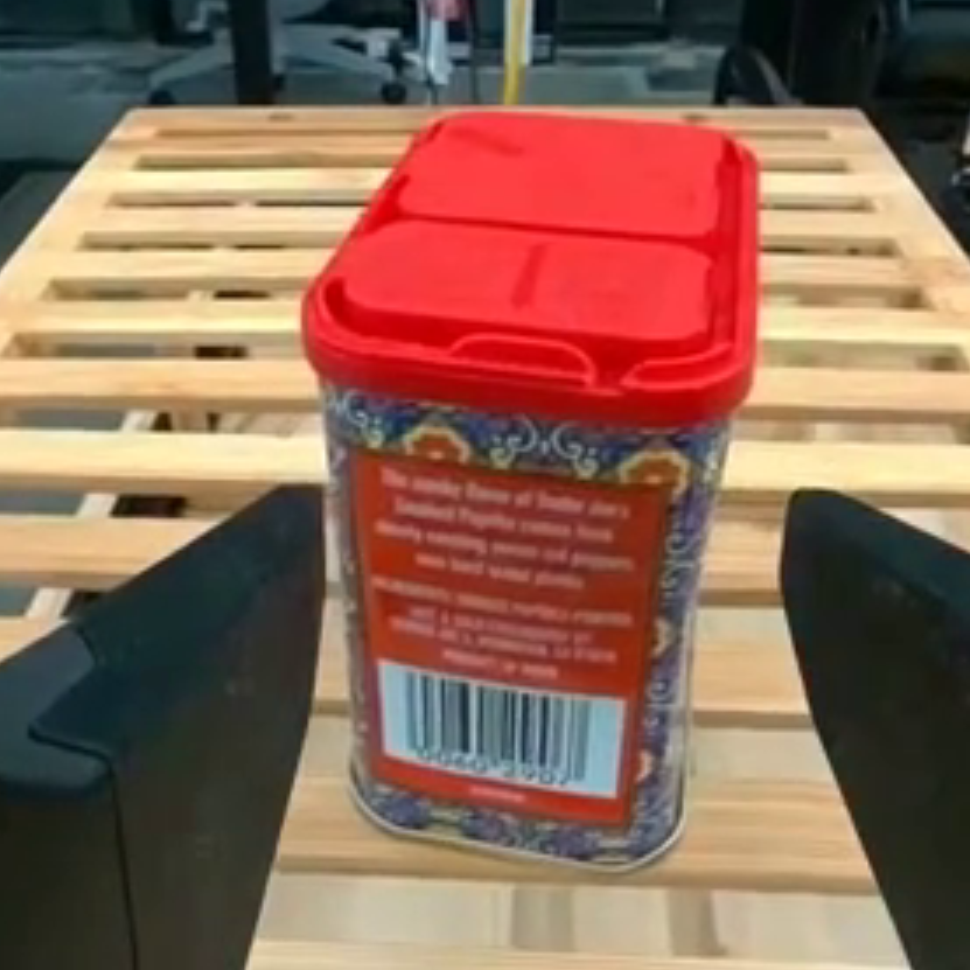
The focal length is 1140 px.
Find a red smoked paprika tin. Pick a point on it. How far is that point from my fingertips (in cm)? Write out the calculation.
Where the fingertips would meet: pixel (535, 555), depth ≈ 11.0 cm
Red smoked paprika tin: pixel (534, 292), depth ≈ 12.1 cm
Forward = object depth − fingertip depth = 12.1 − 11.0 = 1.1 cm
Right of the fingertips ≈ 0.1 cm
Down from the fingertips ≈ -2.6 cm
Total distance = √(forward² + right² + down²) = √(1.1² + 0.1² + (-2.6)²) = 2.8 cm
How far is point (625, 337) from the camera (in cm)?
11.5
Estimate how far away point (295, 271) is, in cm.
30.2
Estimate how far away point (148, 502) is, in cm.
23.4
